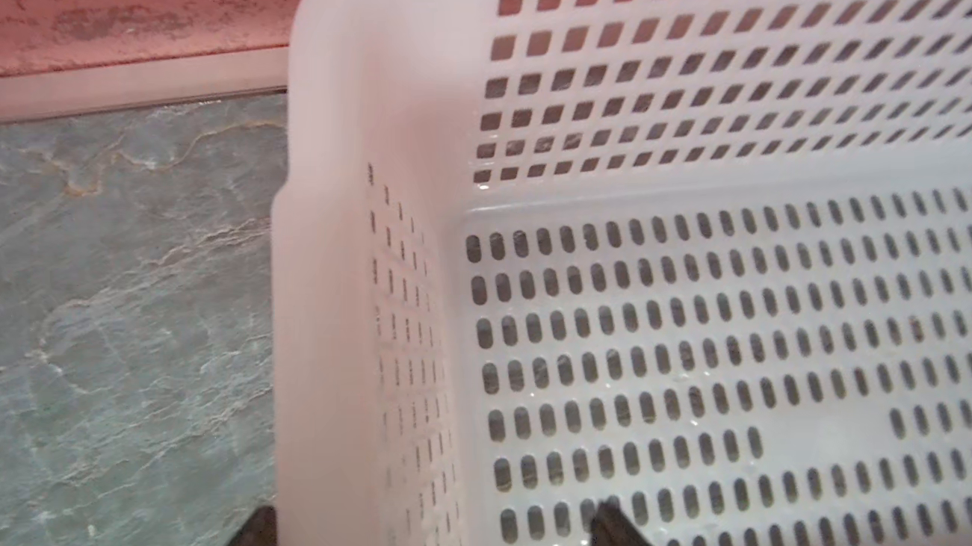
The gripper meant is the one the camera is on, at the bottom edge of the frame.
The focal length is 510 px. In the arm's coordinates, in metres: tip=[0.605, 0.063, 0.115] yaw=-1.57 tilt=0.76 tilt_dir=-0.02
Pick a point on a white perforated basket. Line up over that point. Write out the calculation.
White perforated basket: pixel (713, 213)
Spot straight below the gripper: (416, 480)
Error right in the picture ≈ 0.119 m
Error up in the picture ≈ 0.092 m
Picture right, in the arm's axes = (cos(yaw), sin(yaw)) = (cos(-1.57), sin(-1.57)) = (0.001, -1.000)
Picture up, in the arm's axes = (-sin(yaw), cos(yaw)) = (1.000, 0.001)
Move = error right × picture right + error up × picture up = 0.119 × (0.001, -1.000) + 0.092 × (1.000, 0.001) = (0.092, -0.119) m
New position = tip + move = (0.605, 0.063) + (0.092, -0.119) = (0.697, -0.056) m
Distance to move = √(0.092² + (-0.119)²) = 0.150 m
Already lined up (within 0.02 m)? 0.150 ≥ 0.02, so no
